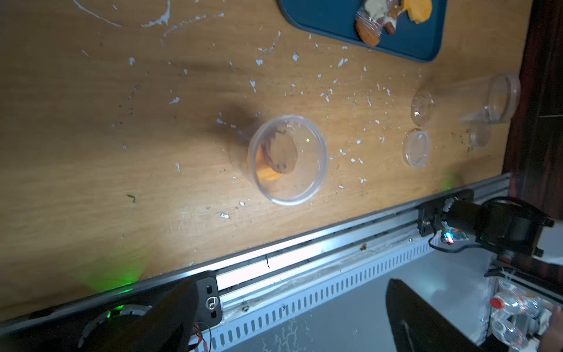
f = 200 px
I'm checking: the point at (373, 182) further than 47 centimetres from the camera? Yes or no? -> no
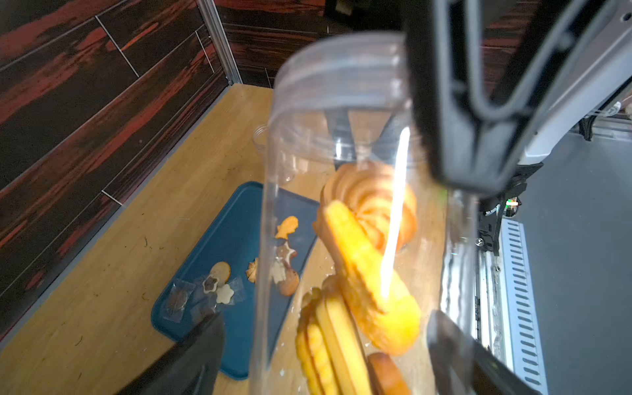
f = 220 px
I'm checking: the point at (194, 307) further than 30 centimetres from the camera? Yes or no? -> yes
